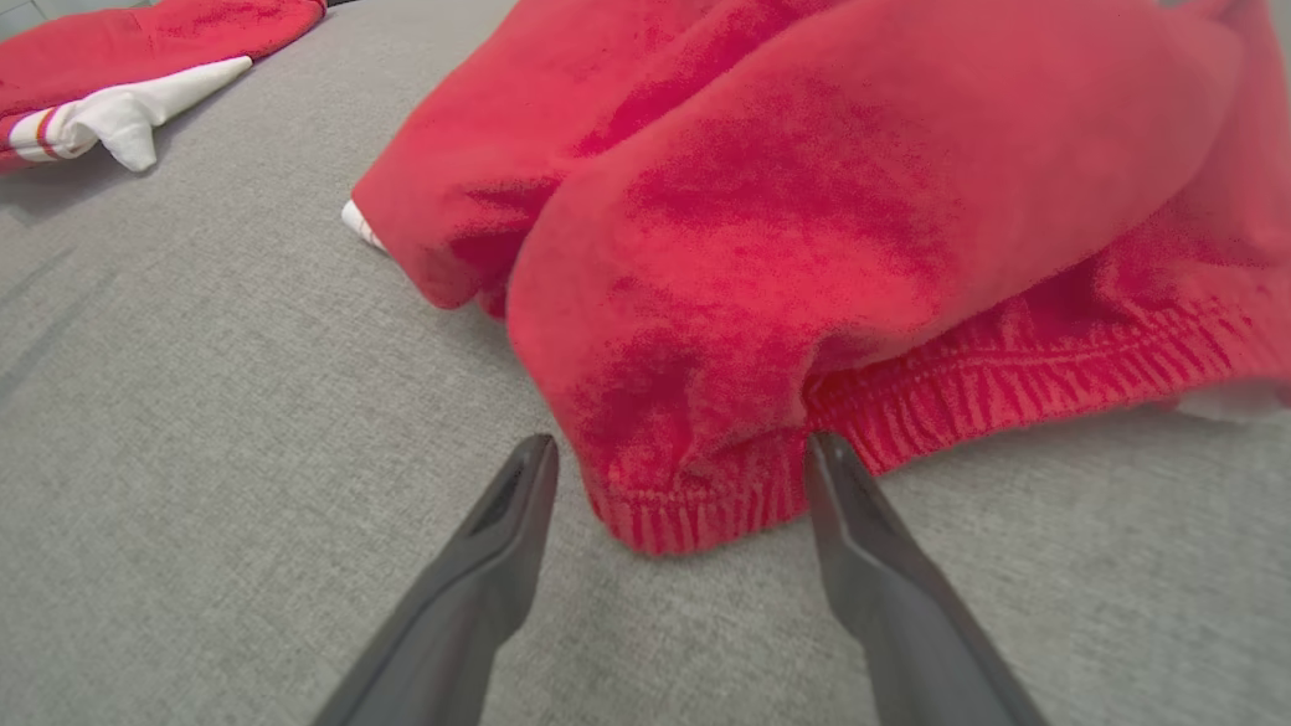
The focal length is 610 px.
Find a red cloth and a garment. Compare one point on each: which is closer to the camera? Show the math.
Red cloth: at (841, 171), depth ≈ 9.6 cm
Garment: at (91, 78), depth ≈ 29.4 cm
Depths: 9.6 < 29.4
Closer to the camera: red cloth
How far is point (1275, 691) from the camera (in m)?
0.084
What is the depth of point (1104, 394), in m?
0.109
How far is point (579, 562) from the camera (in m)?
0.115
